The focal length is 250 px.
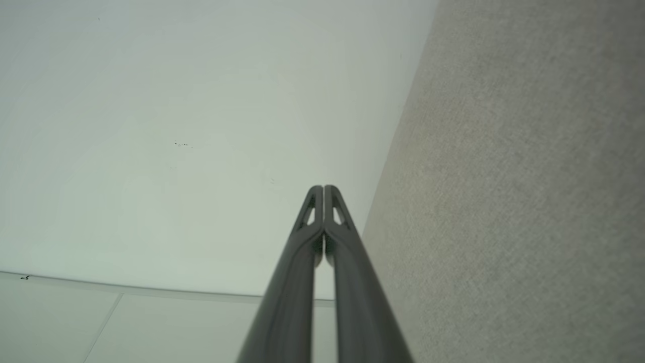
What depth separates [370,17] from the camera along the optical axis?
49.6cm

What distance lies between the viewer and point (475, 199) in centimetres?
19.9

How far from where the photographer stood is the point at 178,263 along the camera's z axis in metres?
0.800

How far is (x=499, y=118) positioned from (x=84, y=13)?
764 mm

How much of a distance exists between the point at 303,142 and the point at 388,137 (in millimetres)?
219

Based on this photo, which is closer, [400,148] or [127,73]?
[400,148]

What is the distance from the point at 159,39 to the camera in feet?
1.699

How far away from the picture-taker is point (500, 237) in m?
0.172

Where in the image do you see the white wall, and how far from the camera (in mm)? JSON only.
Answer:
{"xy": [177, 126], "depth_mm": 614}

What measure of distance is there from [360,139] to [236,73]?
332 mm

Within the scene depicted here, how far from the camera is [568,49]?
0.448 ft

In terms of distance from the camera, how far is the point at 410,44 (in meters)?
0.518

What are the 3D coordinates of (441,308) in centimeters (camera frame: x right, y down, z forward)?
(11.2, 12.0, 22.6)

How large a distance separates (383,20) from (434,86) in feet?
0.993

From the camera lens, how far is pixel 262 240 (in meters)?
0.785

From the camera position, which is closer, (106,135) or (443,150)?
(443,150)

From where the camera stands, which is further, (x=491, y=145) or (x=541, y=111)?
(x=491, y=145)

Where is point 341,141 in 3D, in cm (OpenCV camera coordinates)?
(5.4, -9.8, 64.0)
